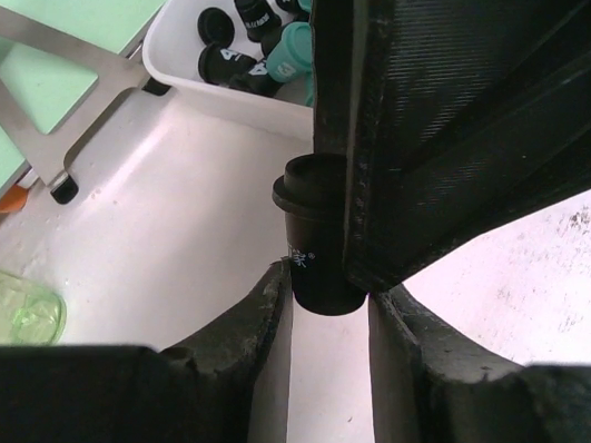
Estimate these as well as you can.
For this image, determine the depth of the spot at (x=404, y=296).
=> 11.4cm from the camera.
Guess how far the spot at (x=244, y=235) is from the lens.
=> It's roughly 32.3cm from the lens.
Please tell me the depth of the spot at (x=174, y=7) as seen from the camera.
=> Its depth is about 35.7cm.
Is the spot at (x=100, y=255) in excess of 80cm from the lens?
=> no
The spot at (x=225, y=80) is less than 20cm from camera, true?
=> no
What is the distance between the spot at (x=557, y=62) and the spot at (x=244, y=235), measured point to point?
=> They're about 26.8cm apart.
